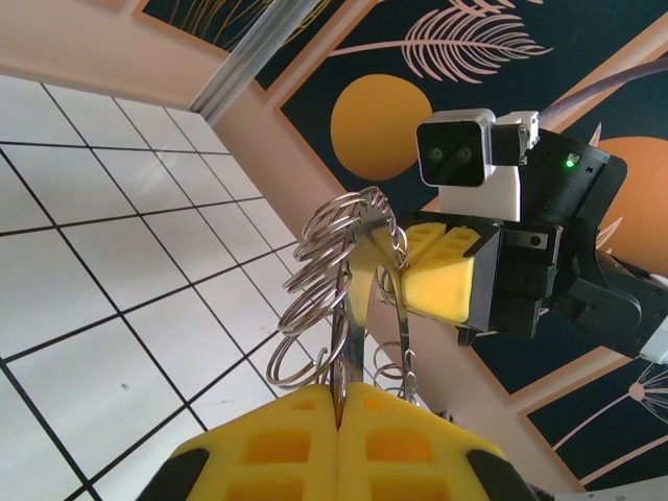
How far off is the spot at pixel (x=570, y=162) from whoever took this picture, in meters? About 0.283 meters
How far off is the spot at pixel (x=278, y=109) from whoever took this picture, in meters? About 0.765 meters
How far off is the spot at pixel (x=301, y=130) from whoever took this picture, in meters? About 0.759 meters
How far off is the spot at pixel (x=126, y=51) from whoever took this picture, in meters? About 0.571 meters
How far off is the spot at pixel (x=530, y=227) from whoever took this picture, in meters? About 0.247 meters
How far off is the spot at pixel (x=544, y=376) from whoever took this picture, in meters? About 0.691 meters
